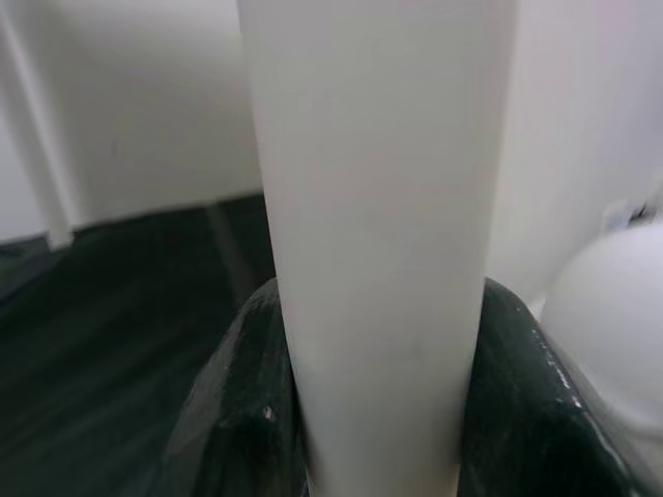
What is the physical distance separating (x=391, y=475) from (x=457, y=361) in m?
0.023

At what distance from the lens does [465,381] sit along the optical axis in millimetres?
63

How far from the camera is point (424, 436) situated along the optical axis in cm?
6.4

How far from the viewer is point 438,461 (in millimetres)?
67

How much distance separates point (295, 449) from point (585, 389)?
1.62 inches

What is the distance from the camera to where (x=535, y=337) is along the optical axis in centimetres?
6.0

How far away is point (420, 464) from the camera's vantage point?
6.6 cm

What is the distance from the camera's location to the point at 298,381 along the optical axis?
0.210ft

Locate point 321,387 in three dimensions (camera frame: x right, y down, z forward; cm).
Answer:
(-0.1, 2.1, 6.2)

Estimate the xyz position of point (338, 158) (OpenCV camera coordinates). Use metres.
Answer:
(0.001, -0.011, 0.053)

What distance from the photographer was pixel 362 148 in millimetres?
53

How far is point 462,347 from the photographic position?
2.39 inches

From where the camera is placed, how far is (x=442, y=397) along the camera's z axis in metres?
0.062

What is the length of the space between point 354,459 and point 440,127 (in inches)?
2.03

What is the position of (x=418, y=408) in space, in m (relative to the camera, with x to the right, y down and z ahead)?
(0.013, 0.024, 0.061)
